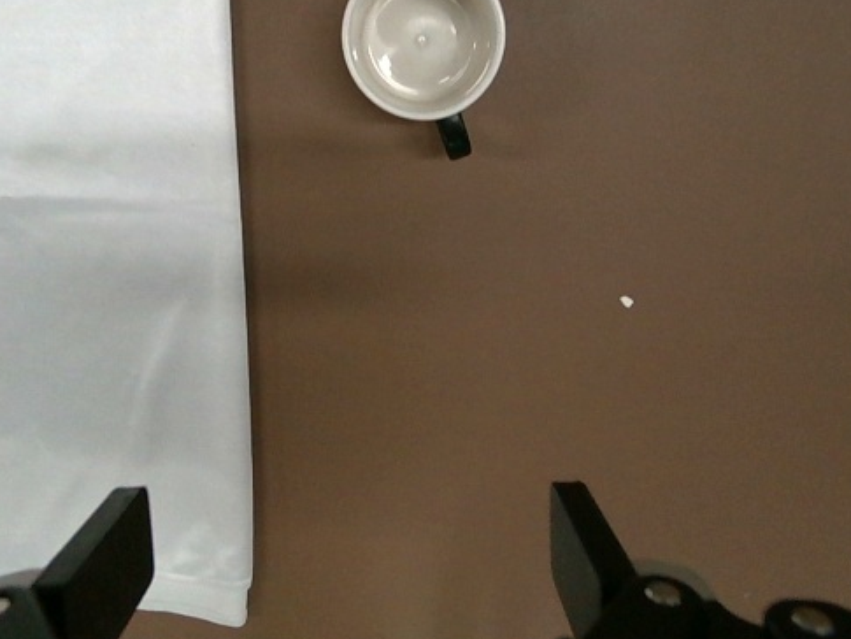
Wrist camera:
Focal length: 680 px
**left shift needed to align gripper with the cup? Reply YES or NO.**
NO

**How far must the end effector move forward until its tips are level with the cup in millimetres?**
about 325 mm

